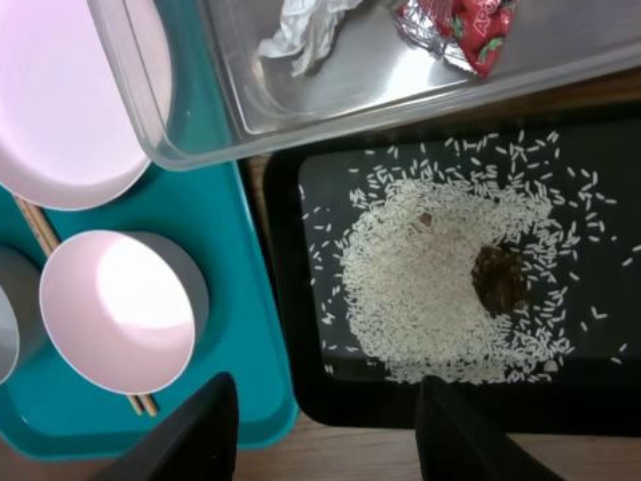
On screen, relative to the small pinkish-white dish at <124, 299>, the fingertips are lower.
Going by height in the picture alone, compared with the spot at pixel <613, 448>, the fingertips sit higher.
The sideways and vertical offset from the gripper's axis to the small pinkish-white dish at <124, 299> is 158 mm to the left and 113 mm down.
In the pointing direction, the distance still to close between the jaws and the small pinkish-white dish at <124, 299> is 215 mm.
